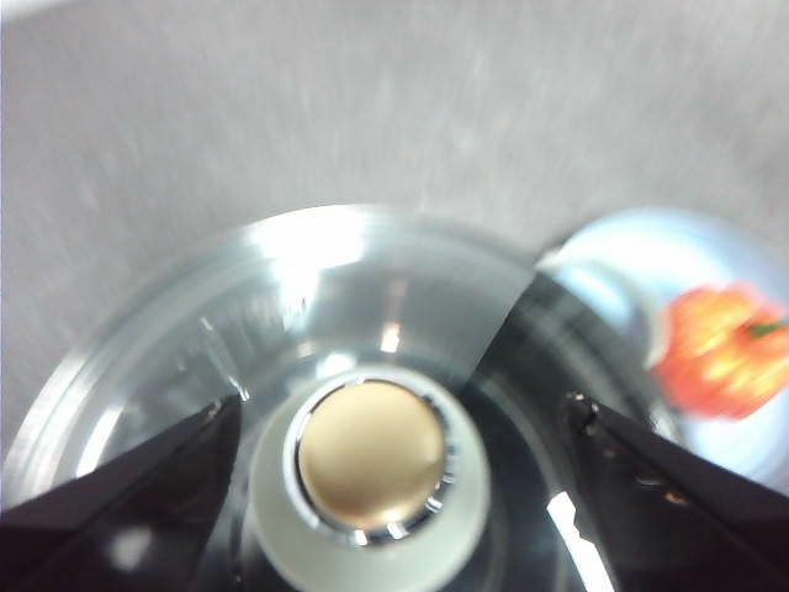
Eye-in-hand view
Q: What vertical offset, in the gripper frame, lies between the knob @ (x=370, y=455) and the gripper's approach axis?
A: 21 millimetres down
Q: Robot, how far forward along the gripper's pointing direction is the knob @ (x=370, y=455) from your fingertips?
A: 11 millimetres
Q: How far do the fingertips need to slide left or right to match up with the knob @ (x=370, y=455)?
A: 9 millimetres to the left
